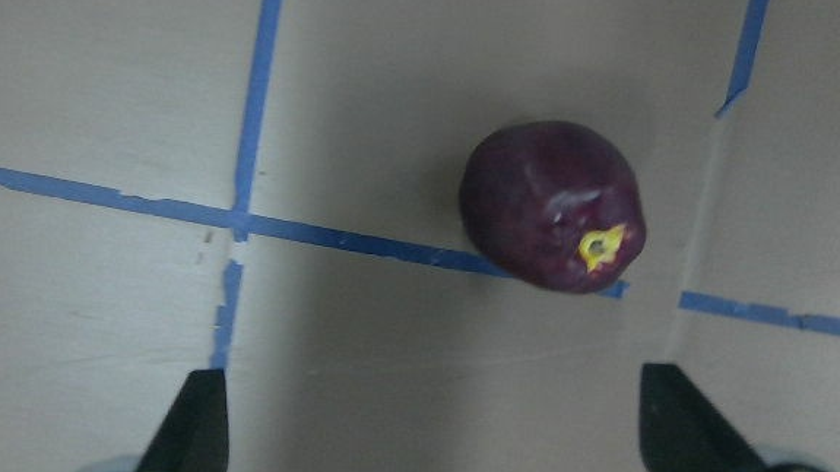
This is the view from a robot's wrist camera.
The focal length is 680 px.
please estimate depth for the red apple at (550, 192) The z-distance from the camera to the red apple at (550, 192) is 28.4 cm.
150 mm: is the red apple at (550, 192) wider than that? No
